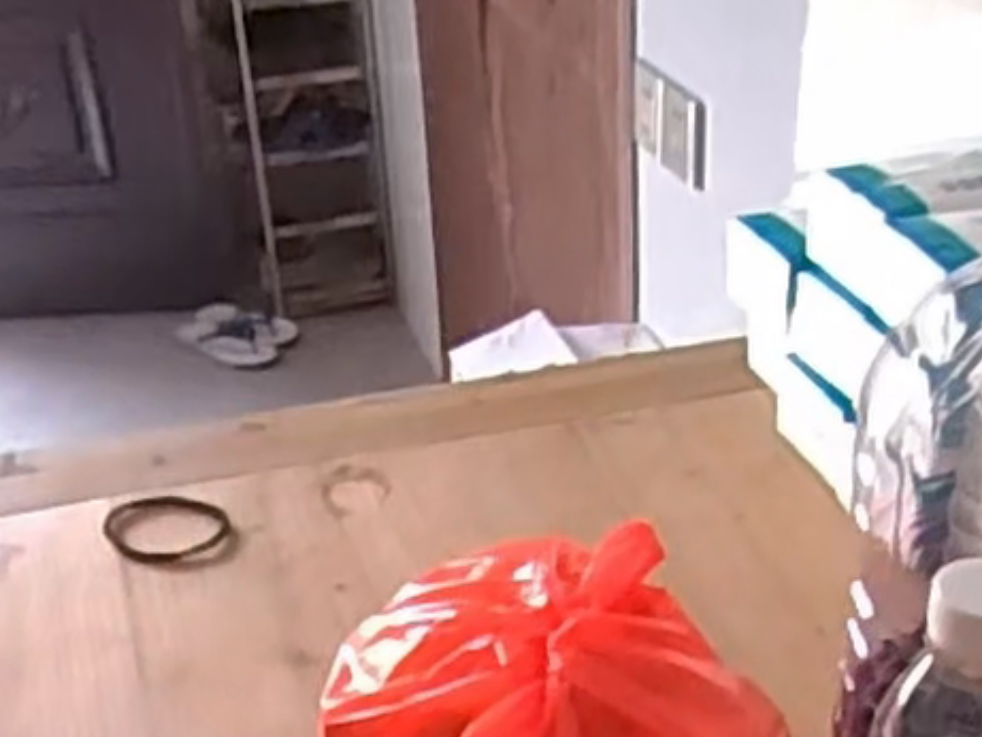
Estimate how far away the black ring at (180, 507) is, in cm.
89.2
